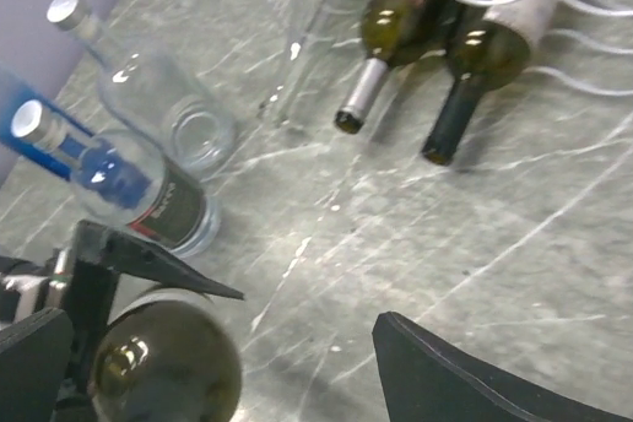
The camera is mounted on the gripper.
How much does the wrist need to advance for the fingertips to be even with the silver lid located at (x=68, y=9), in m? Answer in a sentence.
Counting only the direction the gripper points, the silver lid located at (x=68, y=9) is ahead of the jaw tips by 0.370m.
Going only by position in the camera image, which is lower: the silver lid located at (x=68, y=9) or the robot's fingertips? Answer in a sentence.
In the camera image, the robot's fingertips appear lower than the silver lid located at (x=68, y=9).
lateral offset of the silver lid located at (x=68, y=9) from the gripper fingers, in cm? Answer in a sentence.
Taken left-right from the claw, the silver lid located at (x=68, y=9) is located 14.2cm left.
